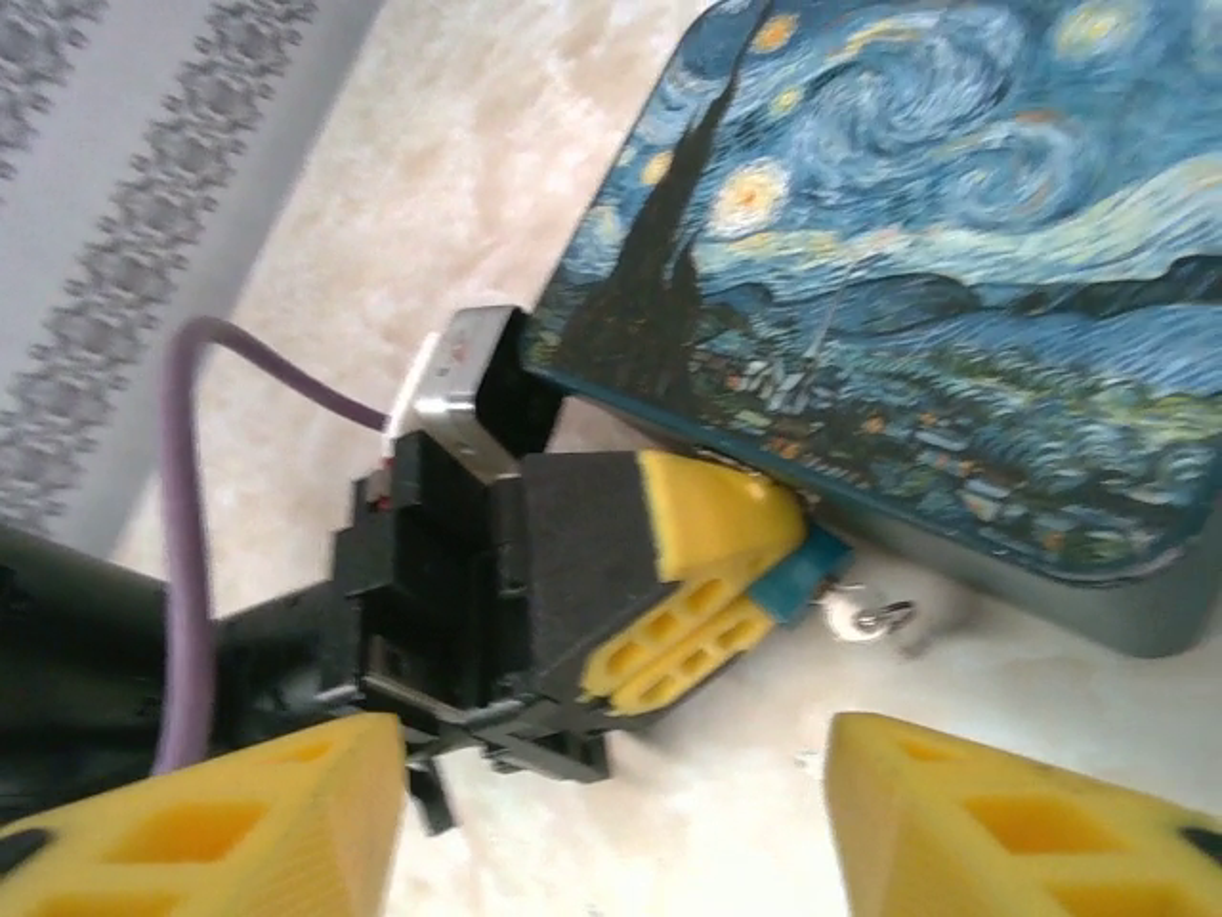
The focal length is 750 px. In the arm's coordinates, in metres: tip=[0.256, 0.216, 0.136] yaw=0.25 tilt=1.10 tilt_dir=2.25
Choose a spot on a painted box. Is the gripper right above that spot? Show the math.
Painted box: at (892, 258)
Going straight down, the gripper lands at: (809, 781)
Error right in the image ≈ 0.033 m
Error up in the image ≈ 0.099 m
Image right, in the arm's axes = (cos(yaw), sin(yaw)) = (cos(0.25), sin(0.25)) = (0.969, 0.247)
Image up, in the arm's axes = (-sin(yaw), cos(yaw)) = (-0.247, 0.969)
Move = error right · image right + error up · image up = 0.033 · (0.969, 0.247) + 0.099 · (-0.247, 0.969) = (0.008, 0.104) m
Target = tip + move = (0.256, 0.216) + (0.008, 0.104) = (0.264, 0.320) m
Length of the move = √(0.008² + 0.104²) = 0.104 m
Lined up (within 0.02 m)? 0.104 ≥ 0.02, so no
